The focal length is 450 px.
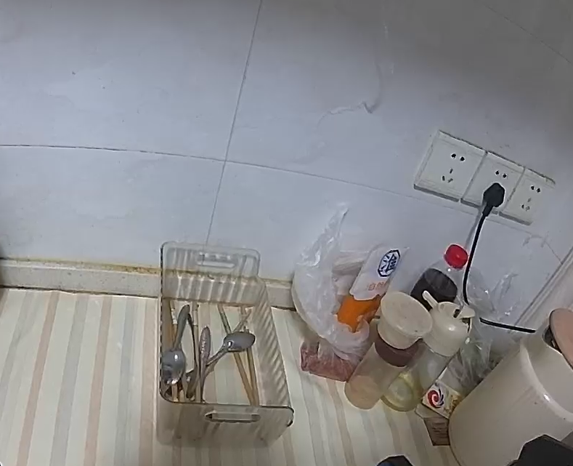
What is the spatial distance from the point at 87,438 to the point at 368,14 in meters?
0.581

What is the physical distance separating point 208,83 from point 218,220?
7.71 inches

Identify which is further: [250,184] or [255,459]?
[250,184]

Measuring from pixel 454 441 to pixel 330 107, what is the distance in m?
0.491

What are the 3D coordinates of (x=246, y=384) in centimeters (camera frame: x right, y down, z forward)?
(-5.0, 19.9, 56.4)

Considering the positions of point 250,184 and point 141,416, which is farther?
point 250,184

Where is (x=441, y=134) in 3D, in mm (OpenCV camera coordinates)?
(212, -138, 573)

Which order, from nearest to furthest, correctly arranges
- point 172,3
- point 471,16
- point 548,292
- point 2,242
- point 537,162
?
point 172,3 < point 471,16 < point 2,242 < point 537,162 < point 548,292

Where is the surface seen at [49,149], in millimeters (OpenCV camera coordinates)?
(-278, -113, 480)

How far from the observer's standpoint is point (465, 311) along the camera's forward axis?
53.8 centimetres

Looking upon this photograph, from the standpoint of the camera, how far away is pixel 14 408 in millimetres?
422

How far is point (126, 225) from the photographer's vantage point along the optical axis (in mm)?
574

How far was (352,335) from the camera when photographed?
0.621 metres

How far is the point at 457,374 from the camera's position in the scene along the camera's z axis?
0.688 m

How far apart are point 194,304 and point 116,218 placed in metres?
0.179

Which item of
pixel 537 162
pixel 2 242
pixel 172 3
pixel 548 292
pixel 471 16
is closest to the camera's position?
pixel 172 3

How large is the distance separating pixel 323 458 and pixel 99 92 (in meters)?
0.515

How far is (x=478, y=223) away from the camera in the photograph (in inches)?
26.82

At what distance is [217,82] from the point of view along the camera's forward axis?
0.484 metres

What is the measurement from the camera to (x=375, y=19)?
0.468 meters

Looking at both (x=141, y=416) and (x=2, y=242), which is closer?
(x=141, y=416)

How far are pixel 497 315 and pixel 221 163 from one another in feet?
1.793

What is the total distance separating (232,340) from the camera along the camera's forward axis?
1.995 feet
